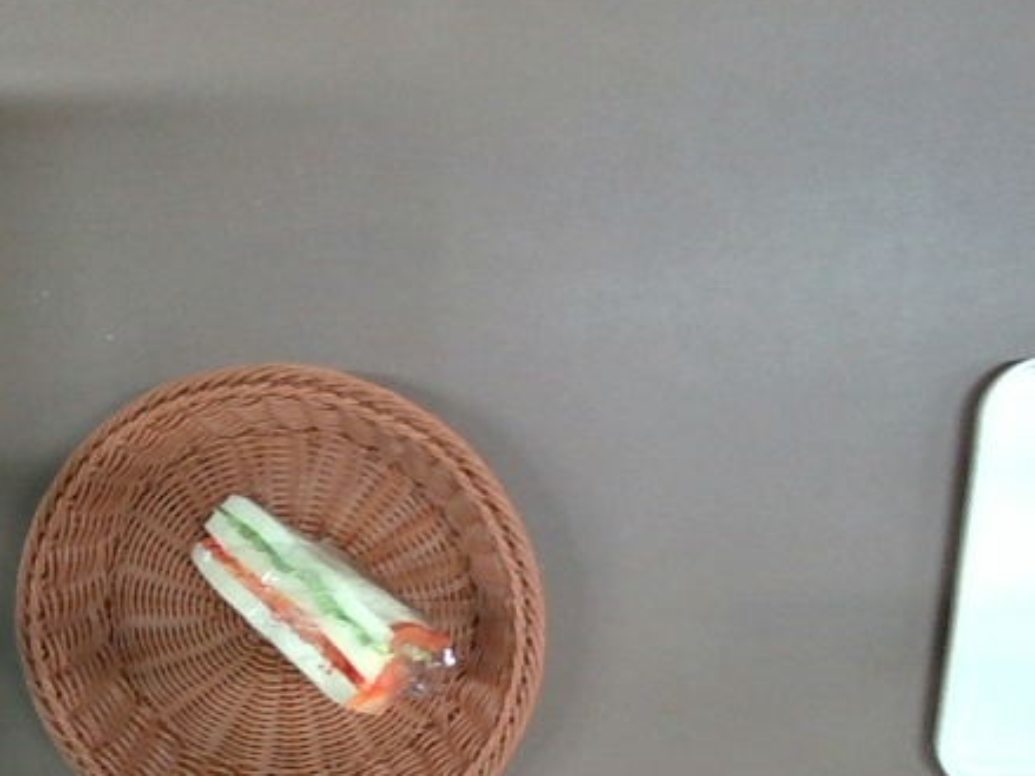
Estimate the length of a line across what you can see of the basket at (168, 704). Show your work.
Actual size ≈ 29.0 cm
Edges: (20, 619), (543, 619)
Apparent size = 543 - 20 = 523 px
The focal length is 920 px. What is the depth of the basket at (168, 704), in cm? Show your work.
Distance = focal length * actual size / apparent size = 920 * 29.0 / 523 = 51.0 cm
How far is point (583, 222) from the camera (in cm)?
51.3
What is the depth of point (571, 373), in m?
0.529
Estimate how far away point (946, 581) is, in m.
0.546
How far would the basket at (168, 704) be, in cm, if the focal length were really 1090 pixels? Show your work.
Distance = focal length * actual size / apparent size = 1090 * 29.0 / 523 = 60.4 cm
